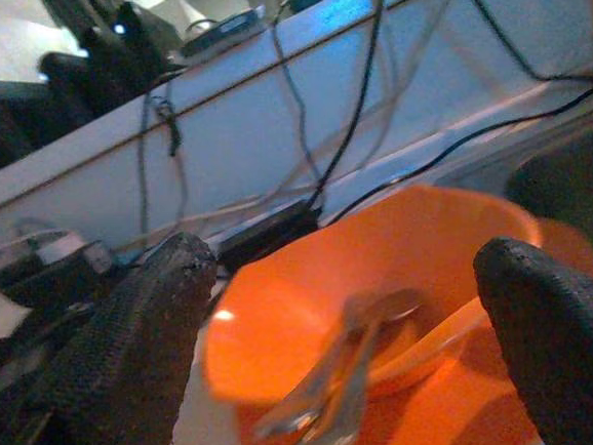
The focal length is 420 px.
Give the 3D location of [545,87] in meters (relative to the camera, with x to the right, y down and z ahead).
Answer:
(0.305, -0.165, 0.497)

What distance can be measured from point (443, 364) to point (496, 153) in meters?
0.332

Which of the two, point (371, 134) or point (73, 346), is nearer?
point (73, 346)

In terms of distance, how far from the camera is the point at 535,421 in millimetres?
76

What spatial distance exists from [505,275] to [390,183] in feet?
1.481

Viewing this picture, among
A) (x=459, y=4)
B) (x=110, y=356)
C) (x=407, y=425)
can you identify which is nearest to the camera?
(x=110, y=356)

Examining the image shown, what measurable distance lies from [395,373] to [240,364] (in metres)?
0.105

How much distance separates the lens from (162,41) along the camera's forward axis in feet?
1.833

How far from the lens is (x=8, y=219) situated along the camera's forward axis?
0.584 meters

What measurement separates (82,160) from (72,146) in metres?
0.021

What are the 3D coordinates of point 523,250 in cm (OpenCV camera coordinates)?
(4.7, 0.6, 8.4)

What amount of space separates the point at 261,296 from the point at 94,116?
0.433 metres

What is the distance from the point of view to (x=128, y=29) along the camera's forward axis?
1.755ft

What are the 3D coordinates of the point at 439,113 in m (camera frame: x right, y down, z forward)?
(0.181, -0.137, 0.519)

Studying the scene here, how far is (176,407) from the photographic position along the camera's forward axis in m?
0.078

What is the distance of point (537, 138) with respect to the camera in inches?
17.93

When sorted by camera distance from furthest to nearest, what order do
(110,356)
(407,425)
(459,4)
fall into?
(459,4), (407,425), (110,356)

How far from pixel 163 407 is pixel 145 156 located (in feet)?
1.681

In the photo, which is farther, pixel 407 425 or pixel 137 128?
pixel 137 128

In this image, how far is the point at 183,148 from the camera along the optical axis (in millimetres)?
536

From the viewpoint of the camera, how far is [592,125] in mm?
431

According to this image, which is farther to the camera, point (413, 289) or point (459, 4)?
point (459, 4)

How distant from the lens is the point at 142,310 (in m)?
0.070
